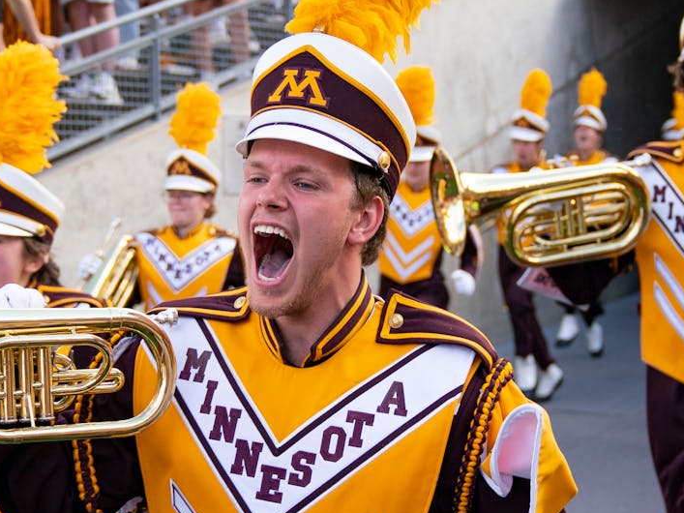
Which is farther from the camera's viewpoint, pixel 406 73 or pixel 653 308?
pixel 406 73

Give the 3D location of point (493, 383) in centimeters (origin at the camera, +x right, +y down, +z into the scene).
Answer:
(27, 22, 278)

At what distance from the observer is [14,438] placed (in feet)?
8.99

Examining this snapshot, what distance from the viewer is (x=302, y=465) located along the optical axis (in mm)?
2723

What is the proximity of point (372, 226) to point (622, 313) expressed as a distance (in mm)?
13749

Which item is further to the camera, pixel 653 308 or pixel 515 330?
pixel 515 330

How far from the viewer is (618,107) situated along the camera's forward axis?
16.9m

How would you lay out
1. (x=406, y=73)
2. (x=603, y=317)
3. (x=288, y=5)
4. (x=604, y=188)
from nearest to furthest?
(x=604, y=188), (x=406, y=73), (x=288, y=5), (x=603, y=317)

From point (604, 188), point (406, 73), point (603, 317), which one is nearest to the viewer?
point (604, 188)

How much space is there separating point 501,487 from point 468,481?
0.07 metres

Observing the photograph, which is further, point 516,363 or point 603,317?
point 603,317

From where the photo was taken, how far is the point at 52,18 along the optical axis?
11694 mm

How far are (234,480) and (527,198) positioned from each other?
2.52 meters

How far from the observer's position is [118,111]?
1032 cm

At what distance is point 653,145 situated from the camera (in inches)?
215

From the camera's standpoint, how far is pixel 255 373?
2.82 metres

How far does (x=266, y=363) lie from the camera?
111 inches

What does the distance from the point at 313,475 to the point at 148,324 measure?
15.6 inches

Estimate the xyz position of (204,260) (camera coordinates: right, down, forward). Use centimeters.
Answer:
(-70, 2, 813)

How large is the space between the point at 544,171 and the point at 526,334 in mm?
6921

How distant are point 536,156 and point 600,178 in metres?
8.49

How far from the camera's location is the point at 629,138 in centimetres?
1742

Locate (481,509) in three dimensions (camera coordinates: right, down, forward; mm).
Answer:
(242, 441, 2726)
